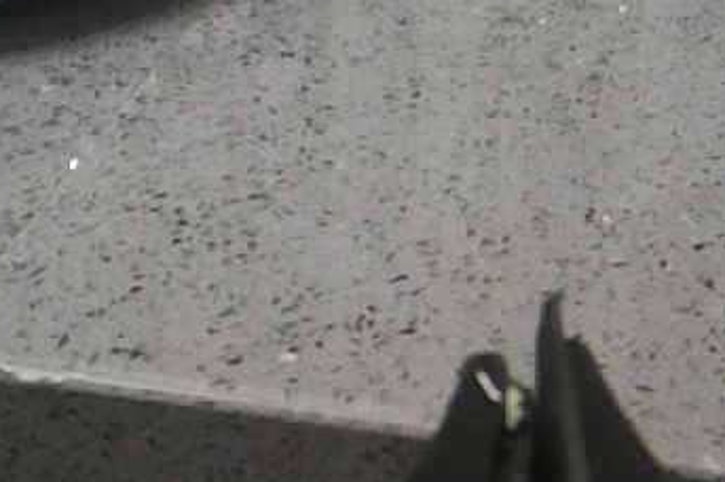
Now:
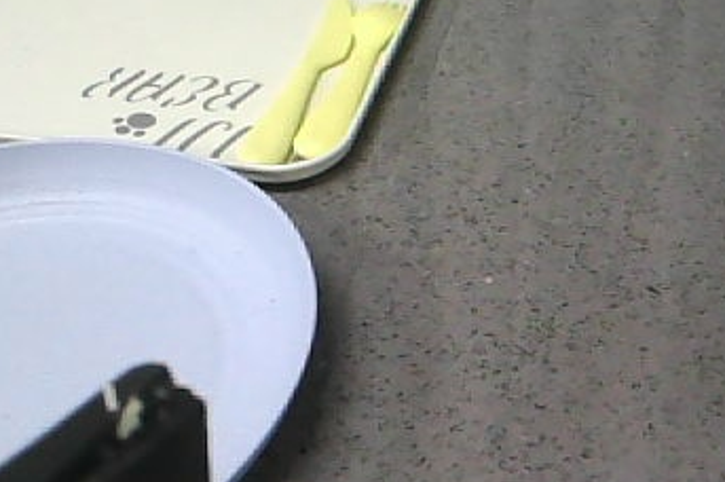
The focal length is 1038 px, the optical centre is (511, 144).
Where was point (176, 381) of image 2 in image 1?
on the gripper
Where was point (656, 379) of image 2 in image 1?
out of view
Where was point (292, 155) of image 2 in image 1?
out of view
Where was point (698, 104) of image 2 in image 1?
out of view
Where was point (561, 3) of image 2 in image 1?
out of view
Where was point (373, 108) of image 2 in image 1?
out of view
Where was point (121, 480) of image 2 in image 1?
on the gripper
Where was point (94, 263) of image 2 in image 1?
out of view
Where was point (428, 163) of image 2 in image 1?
out of view
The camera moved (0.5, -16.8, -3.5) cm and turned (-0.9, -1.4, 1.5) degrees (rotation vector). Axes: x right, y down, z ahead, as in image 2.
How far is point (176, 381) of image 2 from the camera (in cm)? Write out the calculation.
In image 1: it moves with the camera, so can't triangulate
Estimated depth ≈ 10.9 cm
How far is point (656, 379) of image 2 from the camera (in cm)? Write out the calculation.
In image 1: out of view, so can't triangulate
Estimated depth ≈ 38.5 cm
